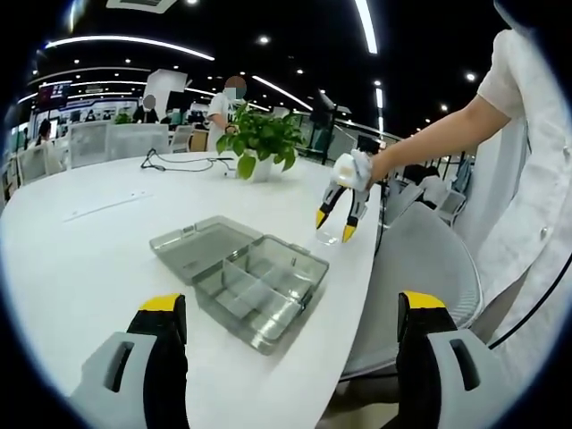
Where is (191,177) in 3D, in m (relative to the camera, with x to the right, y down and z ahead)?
(-0.364, -0.135, 0.623)

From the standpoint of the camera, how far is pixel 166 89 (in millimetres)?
3456

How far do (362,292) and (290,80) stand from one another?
5.28 meters

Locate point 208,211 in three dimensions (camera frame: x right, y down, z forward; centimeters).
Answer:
(-19.6, -0.6, 42.6)

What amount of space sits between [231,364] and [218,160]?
102.1 centimetres

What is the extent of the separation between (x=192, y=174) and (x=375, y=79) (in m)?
4.29

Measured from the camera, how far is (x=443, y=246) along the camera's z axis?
23.2 cm

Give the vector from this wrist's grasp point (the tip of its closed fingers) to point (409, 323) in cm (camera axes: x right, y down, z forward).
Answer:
(5.7, -0.3, -4.7)

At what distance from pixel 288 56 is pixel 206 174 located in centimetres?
406.6

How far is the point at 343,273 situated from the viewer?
0.33 m

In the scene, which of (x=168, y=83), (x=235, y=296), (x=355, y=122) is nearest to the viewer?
(x=235, y=296)

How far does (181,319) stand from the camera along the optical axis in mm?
79

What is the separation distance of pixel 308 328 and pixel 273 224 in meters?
0.28

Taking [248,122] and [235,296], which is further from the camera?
[248,122]

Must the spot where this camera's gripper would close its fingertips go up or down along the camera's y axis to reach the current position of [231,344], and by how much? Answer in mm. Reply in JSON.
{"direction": "down", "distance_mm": 83}

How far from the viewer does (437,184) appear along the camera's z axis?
1858 millimetres

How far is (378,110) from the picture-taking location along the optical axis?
4307mm

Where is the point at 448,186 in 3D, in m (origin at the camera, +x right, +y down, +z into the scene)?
(1.979, -0.342, 1.717)

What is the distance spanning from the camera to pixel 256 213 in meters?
0.48

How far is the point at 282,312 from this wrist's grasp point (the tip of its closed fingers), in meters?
0.10

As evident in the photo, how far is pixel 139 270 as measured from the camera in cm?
20.3

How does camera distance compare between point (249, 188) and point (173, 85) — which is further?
point (173, 85)

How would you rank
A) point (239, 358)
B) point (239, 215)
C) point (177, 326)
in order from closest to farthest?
1. point (177, 326)
2. point (239, 358)
3. point (239, 215)

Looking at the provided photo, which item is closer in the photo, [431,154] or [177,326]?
[177,326]

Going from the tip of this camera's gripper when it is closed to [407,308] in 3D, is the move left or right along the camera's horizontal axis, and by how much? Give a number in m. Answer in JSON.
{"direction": "right", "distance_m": 0.063}

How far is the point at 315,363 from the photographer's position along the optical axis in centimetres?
15.9

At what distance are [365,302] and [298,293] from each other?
123 millimetres
